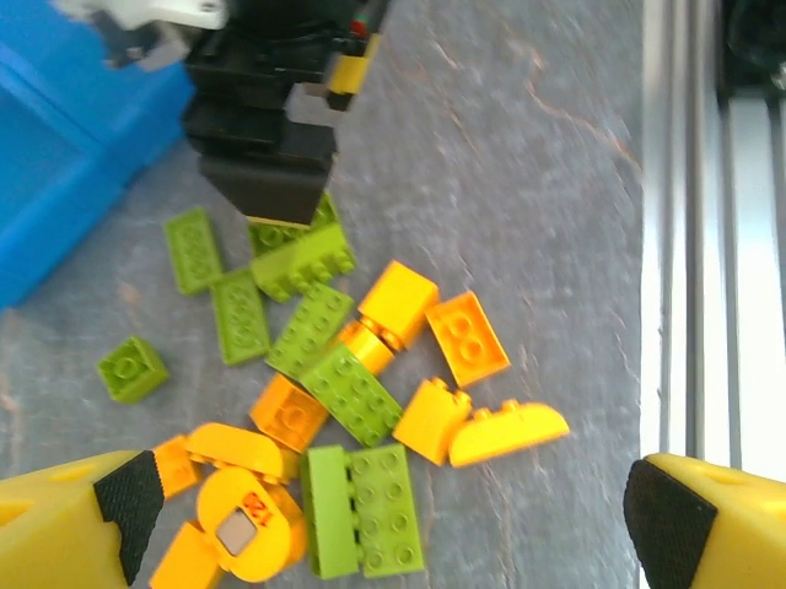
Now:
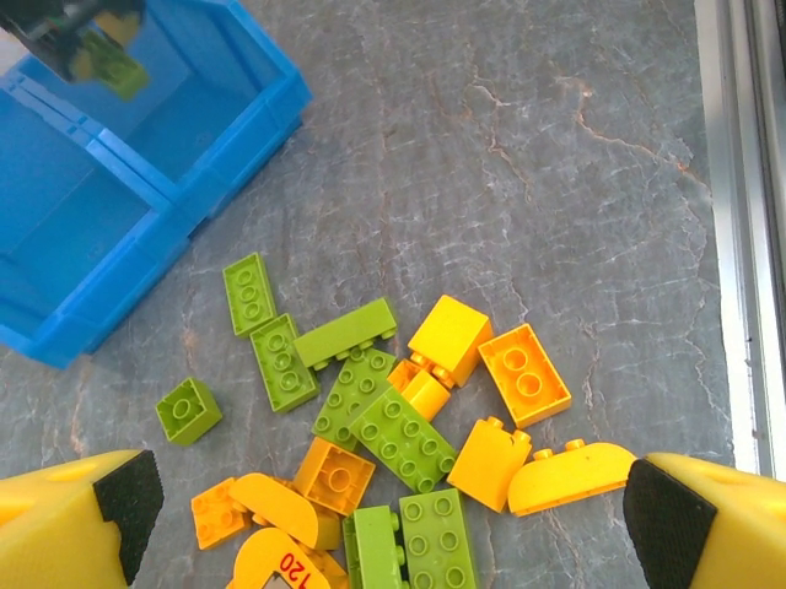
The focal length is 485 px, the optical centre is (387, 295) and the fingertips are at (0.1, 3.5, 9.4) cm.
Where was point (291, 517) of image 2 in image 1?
[254, 454]
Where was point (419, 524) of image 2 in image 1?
[367, 476]
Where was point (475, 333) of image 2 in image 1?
[423, 299]
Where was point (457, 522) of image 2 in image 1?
[402, 474]
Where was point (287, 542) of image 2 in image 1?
[250, 481]
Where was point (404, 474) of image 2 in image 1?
[352, 427]
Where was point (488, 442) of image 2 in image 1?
[432, 402]
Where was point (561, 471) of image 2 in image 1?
[497, 430]
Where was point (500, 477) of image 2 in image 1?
[442, 434]
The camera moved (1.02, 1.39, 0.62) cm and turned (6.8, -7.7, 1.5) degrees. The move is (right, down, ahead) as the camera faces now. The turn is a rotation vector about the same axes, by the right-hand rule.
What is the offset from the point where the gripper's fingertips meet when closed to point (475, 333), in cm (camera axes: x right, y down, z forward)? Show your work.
Match in image 1: (423, 299)
Lens distortion: small
Corrected for the turn = (423, 299) rotated by (-6.8, 7.7, -1.5) degrees = (491, 356)
Parallax in y = 356 - 333 = 23 px
Pixels from centre = 356 - 295 = 61 px
Depth = (focal length * move down - pixels from centre * move ahead) / parallax = (485 * 1.39 - 61 * 0.62) / 23 = (674.15 - 37.82) / 23 = 636.33 / 23 = 27.7 cm
Right of the camera = (x - centre x) * depth / focal length = (475 - 387) * 27.7 / 485 = 5.0 cm
Down from the camera = (y - centre y) * depth / focal length = (333 - 295) * 27.7 / 485 = 2.2 cm
From the fingertips = (right, down, depth) - fingertips = (5.0, 2.2, 27.7) - (0.1, 3.5, 9.4) = (4.9, -1.3, 18.3) cm
Between the fingers? no
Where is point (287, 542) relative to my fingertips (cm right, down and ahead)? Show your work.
Match in image 1: (250, 481)
Lens distortion: too large to triangulate
Depth ~ 25.0 cm
Right of the camera ~ -5.2 cm
Down from the camera ~ 12.9 cm
From the fingertips = (right, down, depth) - fingertips = (-5.2, 12.9, 25.0) - (0.1, 3.5, 9.4) = (-5.3, 9.4, 15.6) cm
Between the fingers? no
